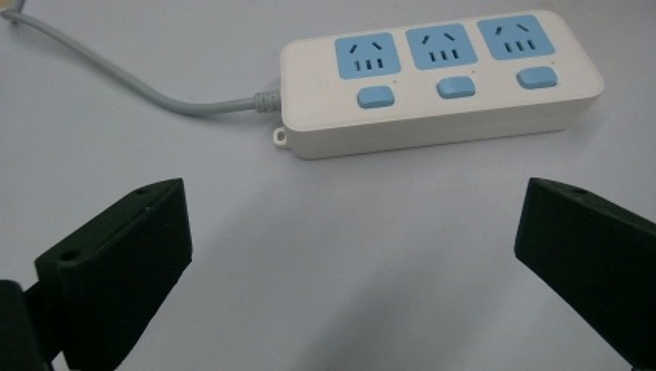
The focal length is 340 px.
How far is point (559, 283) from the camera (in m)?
0.08
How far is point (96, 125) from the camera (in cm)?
22.3
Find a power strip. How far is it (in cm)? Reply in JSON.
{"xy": [492, 76], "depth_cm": 17.6}
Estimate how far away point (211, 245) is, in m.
0.18
